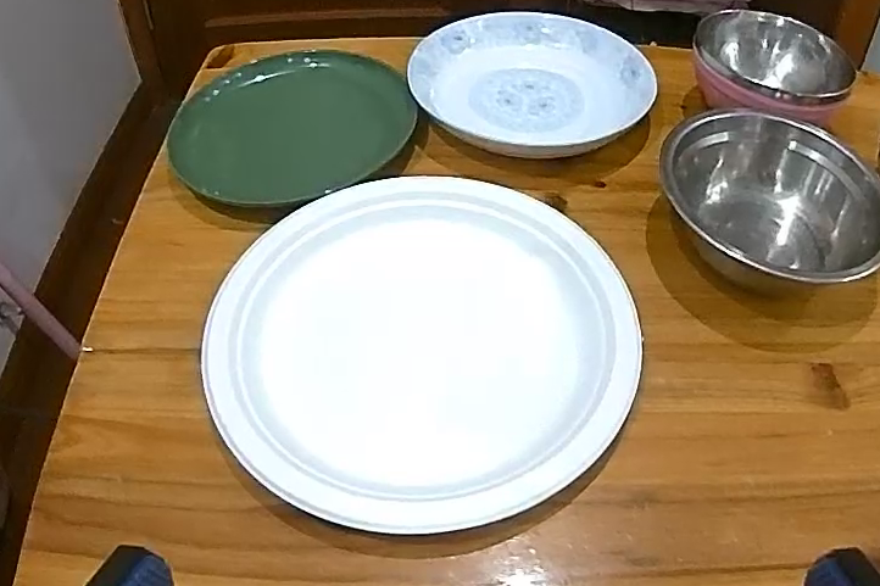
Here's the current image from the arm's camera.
Question: Which side should I shove the large steel bowl at pixel (779,200) from, right or left, so it slides out of the frame across the closer side edge? Answer in JSON.
Answer: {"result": "left"}

Question: Suppose the image is cut down the middle and the two halves trade places. Would the green plate at pixel (290,124) then sit in the right-hand half? Answer in JSON.
Answer: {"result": "yes"}

Question: If a hook dragged the green plate at pixel (290,124) horizontally until it reached the nearer side edge of the picture, would it move right or left? Answer in JSON.
Answer: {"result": "left"}

